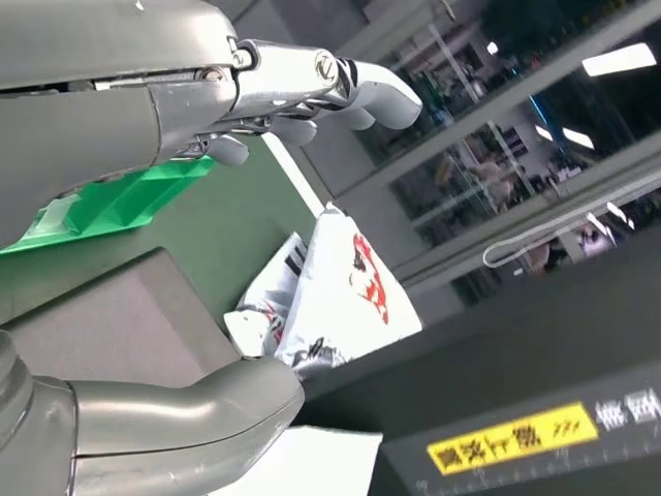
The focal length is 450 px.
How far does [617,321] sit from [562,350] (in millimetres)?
29

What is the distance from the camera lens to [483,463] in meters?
0.274

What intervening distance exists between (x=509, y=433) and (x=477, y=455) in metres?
0.025

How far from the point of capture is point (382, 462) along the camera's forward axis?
0.970ft

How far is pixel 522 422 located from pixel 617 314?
0.079 metres

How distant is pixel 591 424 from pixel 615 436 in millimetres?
13

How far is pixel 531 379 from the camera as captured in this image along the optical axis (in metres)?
0.250

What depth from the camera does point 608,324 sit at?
0.231m

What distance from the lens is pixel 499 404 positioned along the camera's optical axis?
25.9cm

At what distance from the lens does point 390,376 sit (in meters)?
0.274

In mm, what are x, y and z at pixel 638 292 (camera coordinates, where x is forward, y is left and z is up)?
(223, -144, -21)

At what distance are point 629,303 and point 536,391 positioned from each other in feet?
0.214

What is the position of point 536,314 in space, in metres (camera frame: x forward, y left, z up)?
(0.239, -0.105, -0.034)

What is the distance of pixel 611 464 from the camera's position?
0.253 metres

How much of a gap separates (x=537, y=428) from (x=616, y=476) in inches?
1.82

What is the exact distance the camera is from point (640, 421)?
0.791 ft

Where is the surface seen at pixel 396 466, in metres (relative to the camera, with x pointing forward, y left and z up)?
(0.294, -0.042, -0.142)

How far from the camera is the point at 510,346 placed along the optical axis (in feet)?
0.812
